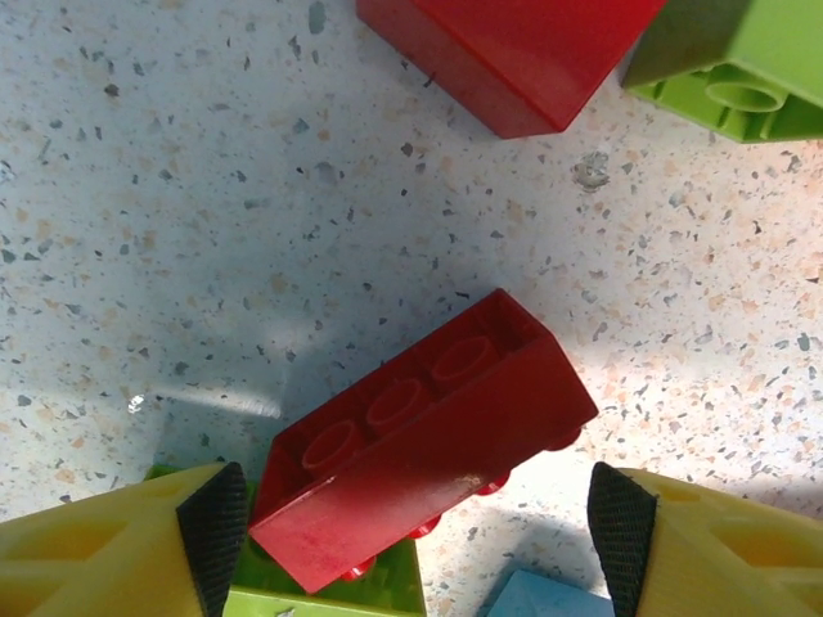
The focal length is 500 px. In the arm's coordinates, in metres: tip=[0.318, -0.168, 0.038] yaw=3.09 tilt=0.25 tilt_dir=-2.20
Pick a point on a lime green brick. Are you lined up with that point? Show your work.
Lime green brick: at (724, 77)
Where the gripper would land: (418, 491)
Gap right in the picture ≈ 0.053 m
Gap up in the picture ≈ 0.073 m
Picture right, in the arm's axes = (cos(yaw), sin(yaw)) = (cos(3.09), sin(3.09)) = (-0.999, 0.052)
Picture up, in the arm's axes = (-sin(yaw), cos(yaw)) = (-0.052, -0.999)
Move = gap right * picture right + gap up * picture up = 0.053 * (-0.999, 0.052) + 0.073 * (-0.052, -0.999) = (-0.057, -0.070) m
New position = tip + move = (0.318, -0.168) + (-0.057, -0.070) = (0.261, -0.238) m
Length of the move = sqrt((-0.057)^2 + (-0.070)^2) = 0.090 m
Lined up (within 0.02 m)? 0.090 >= 0.02, so no
